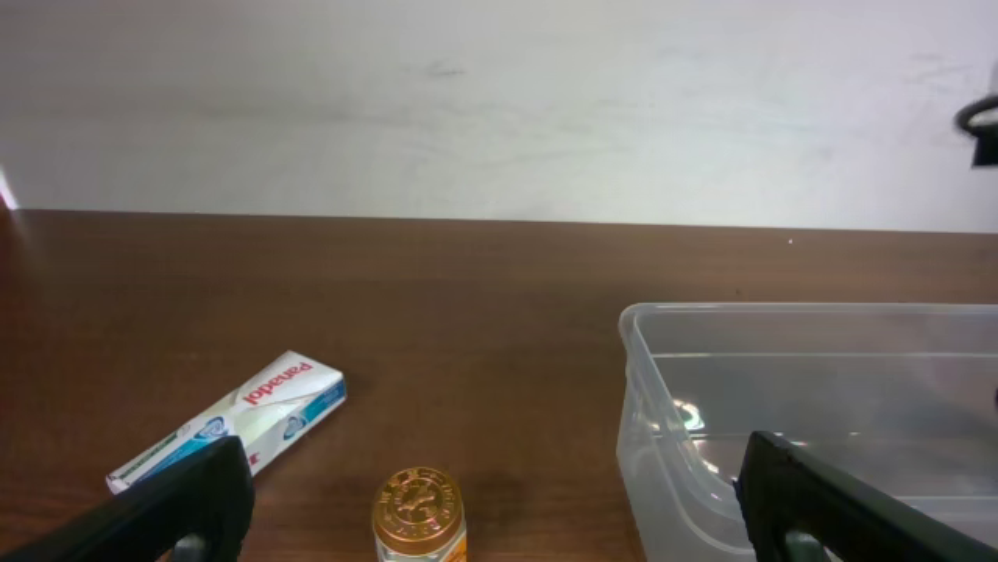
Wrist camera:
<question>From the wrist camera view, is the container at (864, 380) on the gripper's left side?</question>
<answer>nope</answer>
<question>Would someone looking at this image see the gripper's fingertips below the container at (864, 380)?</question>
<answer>Yep.</answer>
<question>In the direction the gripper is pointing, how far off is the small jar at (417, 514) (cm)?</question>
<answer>8 centimetres along the approach axis.</answer>
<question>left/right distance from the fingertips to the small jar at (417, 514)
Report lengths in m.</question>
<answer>Roughly 0.04 metres left.</answer>
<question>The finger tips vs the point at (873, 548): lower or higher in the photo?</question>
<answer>The finger tips are higher in the photo.</answer>
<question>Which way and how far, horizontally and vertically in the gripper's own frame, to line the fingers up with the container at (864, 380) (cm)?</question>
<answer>It's 23 centimetres right and 12 centimetres down in the gripper's frame.</answer>
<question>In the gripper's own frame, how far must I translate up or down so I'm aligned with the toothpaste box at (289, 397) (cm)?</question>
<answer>You'd move 13 centimetres down.</answer>
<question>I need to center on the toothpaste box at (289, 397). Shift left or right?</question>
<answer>I'm going with left.</answer>
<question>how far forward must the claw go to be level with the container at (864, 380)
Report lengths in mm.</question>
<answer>The container at (864, 380): 185 millimetres.</answer>
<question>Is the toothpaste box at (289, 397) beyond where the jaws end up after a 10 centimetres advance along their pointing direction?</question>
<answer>yep</answer>
